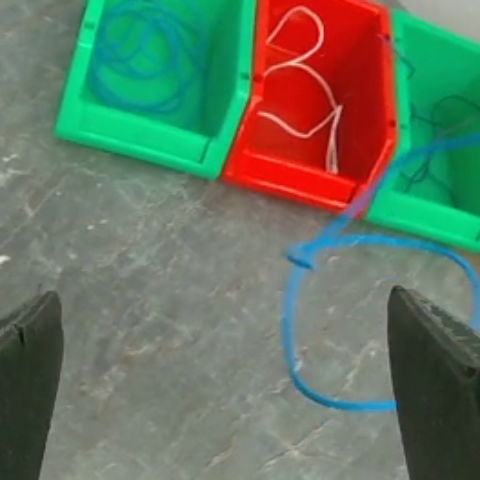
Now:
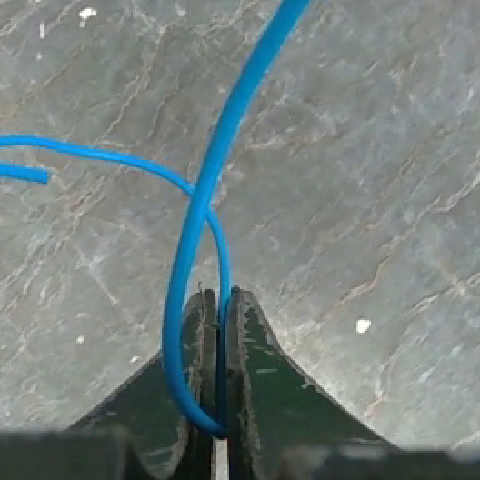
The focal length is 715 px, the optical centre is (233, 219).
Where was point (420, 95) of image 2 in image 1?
[250, 308]
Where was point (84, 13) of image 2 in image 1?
[0, 259]
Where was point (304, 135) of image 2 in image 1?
[168, 342]
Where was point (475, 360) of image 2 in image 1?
out of view
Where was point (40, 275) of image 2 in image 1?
out of view
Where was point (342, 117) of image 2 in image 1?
[196, 327]
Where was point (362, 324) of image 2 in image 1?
out of view
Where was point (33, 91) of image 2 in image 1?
out of view
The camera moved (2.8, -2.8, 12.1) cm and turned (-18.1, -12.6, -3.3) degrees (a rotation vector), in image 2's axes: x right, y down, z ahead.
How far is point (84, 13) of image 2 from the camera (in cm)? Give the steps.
Same point in image 1: (0, 259)
Lens distortion: small
Without the rotation = (0, 259) rotated by (18.1, 12.6, 3.3) degrees = (166, 22)
Disparity in x = 166 - 84 = 82 px
Pixels from centre = 166 - 233 = -67 px
Depth = (focal length × move right - pixels from centre × move ahead) / disparity = (715 × 2.8 - (-67) × 12.1) / 82 = (2002 - (-810.7)) / 82 = 2812.7 / 82 = 34.3 cm
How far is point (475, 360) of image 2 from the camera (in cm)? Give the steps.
Same point in image 1: out of view, so can't triangulate
Depth by eye ≈ 36.1 cm
